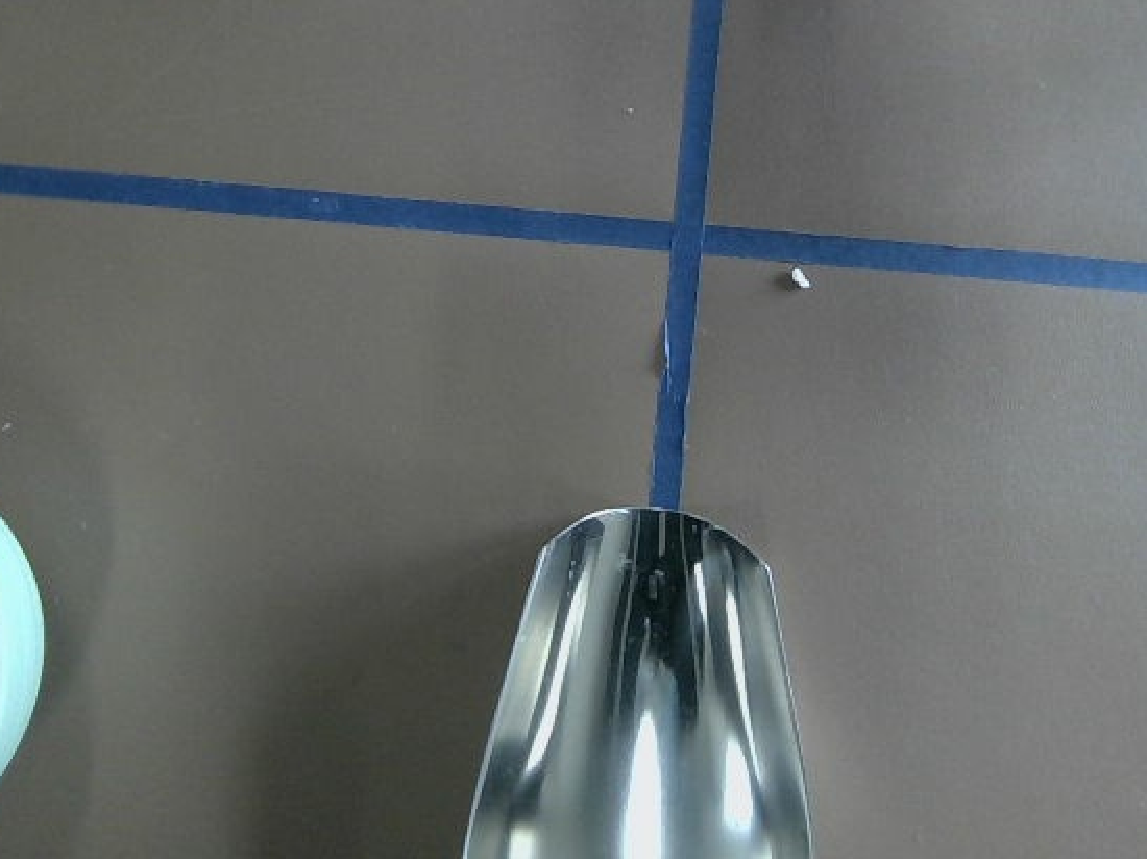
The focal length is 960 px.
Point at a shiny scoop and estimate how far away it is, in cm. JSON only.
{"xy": [643, 743], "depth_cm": 28.2}
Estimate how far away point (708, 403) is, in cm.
31.6
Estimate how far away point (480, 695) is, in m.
0.308
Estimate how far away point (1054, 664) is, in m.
0.312
